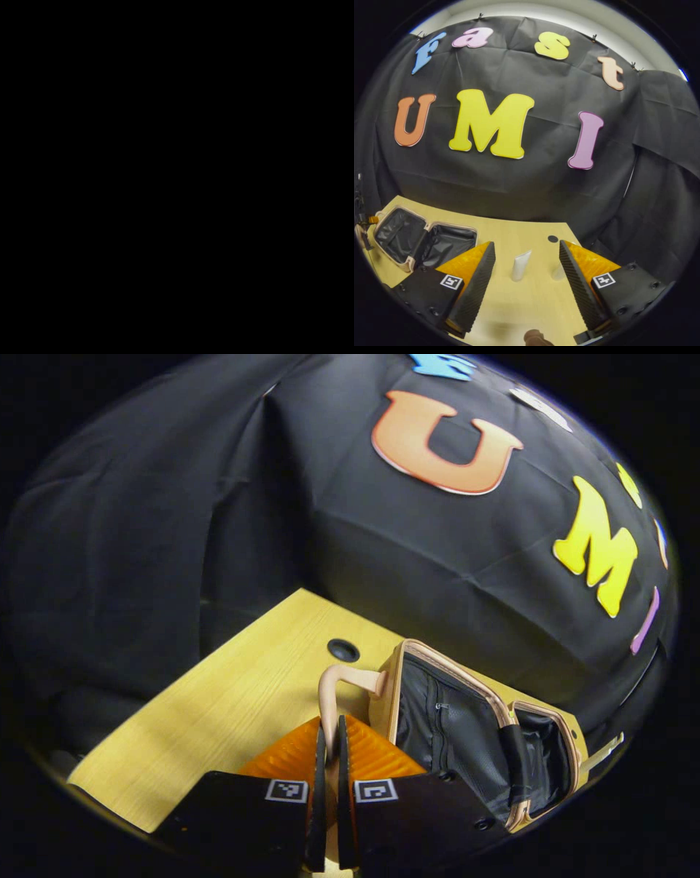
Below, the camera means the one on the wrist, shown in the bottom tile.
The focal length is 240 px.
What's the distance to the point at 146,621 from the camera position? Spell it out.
Thirty-one centimetres

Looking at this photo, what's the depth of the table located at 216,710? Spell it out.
Fifteen centimetres

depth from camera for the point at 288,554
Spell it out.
Forty centimetres

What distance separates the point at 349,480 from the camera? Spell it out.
Thirty-three centimetres

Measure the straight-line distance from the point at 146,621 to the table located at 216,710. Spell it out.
Thirty-three centimetres

